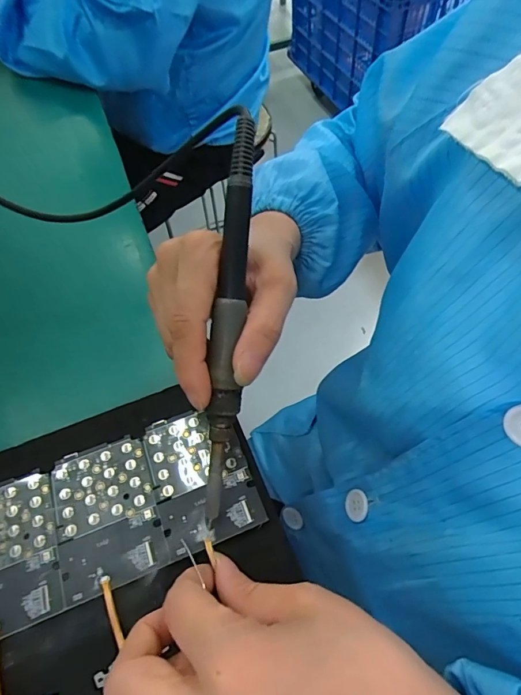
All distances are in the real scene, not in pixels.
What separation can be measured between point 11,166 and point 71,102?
0.352ft

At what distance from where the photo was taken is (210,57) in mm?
641

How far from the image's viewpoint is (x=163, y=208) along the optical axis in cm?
81.1

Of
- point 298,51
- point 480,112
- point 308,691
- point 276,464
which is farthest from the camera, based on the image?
point 298,51

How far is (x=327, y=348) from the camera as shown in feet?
2.602

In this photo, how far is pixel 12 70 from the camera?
0.534 metres

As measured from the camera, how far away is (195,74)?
660 millimetres

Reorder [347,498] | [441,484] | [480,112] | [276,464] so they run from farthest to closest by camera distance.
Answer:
[276,464], [347,498], [441,484], [480,112]

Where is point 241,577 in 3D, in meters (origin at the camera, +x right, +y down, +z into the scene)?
(-0.009, 0.112, 0.201)

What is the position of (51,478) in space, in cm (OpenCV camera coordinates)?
(-12.3, 7.7, 24.4)

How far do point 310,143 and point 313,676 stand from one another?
13.54 inches

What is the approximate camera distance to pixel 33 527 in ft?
0.754

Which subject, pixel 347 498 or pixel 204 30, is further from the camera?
pixel 204 30

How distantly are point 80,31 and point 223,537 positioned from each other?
1.834 ft

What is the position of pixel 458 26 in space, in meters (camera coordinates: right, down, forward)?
(0.094, -0.152, 0.196)

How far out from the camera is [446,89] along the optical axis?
20.6 cm

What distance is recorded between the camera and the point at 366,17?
1.209 metres

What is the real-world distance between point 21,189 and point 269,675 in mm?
584

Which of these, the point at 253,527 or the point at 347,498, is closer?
the point at 253,527

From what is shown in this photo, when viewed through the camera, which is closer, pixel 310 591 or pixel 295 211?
pixel 310 591

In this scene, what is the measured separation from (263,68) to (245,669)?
833 mm

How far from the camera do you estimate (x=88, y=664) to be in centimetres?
19.9

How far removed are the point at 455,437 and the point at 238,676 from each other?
13.3cm
